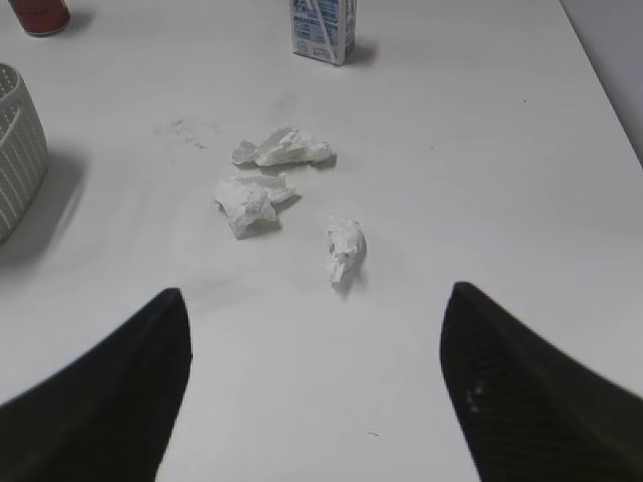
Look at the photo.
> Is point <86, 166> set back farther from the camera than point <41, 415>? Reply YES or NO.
YES.
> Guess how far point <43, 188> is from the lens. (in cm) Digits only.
43.6
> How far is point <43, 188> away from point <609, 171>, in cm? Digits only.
50.3
